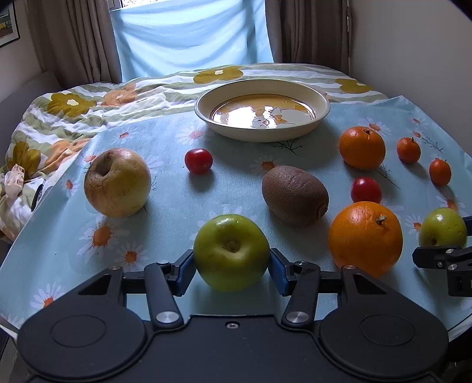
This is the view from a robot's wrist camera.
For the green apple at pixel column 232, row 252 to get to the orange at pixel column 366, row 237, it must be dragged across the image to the right.
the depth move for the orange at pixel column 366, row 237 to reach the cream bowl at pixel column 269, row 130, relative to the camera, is farther
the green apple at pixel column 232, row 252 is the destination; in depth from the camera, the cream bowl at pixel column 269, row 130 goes closer
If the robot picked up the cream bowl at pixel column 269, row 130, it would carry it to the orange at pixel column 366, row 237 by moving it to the right in the frame.
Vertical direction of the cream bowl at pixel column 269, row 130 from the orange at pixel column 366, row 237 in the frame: up
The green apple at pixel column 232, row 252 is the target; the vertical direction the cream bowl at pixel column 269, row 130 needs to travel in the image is down.
